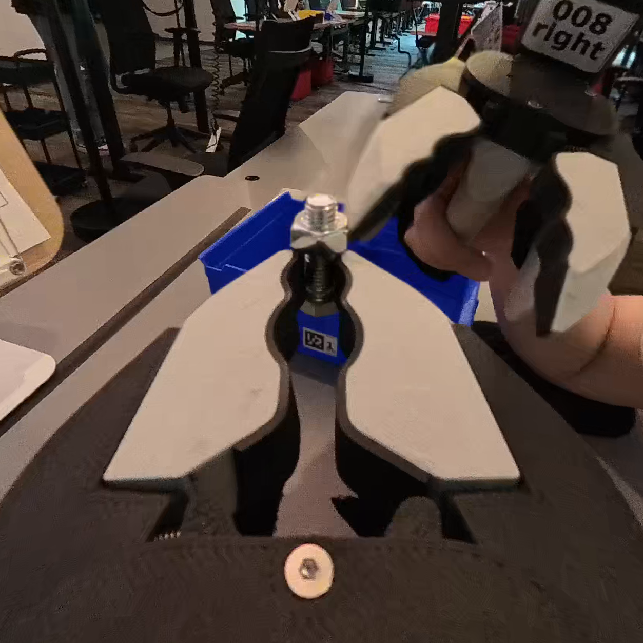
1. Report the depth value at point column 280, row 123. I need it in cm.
Its depth is about 148.6 centimetres.
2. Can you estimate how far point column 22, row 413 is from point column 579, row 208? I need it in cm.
Somewhere around 47.8 centimetres.
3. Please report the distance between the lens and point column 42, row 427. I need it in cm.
Close to 39.4 centimetres.
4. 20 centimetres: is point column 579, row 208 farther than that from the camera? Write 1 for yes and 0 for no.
0
